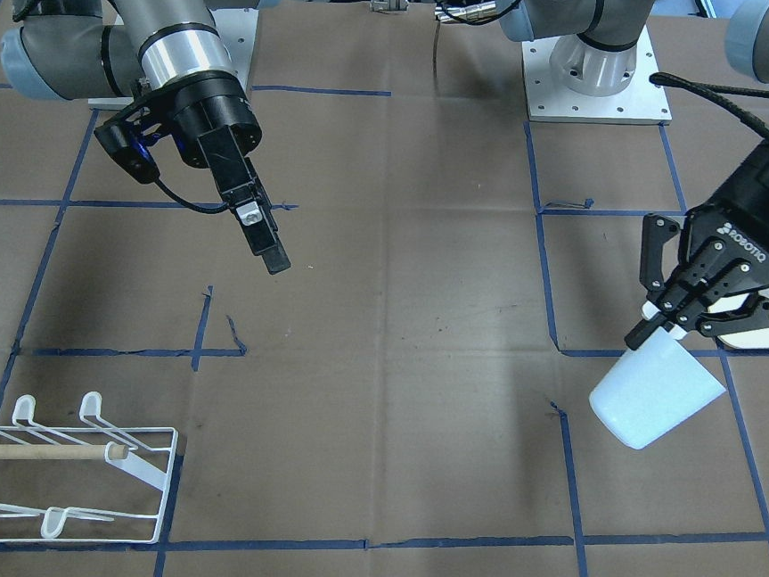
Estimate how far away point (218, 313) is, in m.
0.868
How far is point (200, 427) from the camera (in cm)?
79.5
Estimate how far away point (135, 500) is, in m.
0.744
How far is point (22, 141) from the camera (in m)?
1.001
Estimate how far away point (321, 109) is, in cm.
106.9
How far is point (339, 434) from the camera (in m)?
0.797
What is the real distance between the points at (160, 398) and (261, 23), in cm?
71.5
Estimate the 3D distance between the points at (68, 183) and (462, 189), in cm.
61.5
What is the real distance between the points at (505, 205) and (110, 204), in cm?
61.0
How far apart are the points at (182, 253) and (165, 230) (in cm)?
5.5
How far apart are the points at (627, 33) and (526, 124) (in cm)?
21.4
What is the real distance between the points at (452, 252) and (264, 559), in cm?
47.7
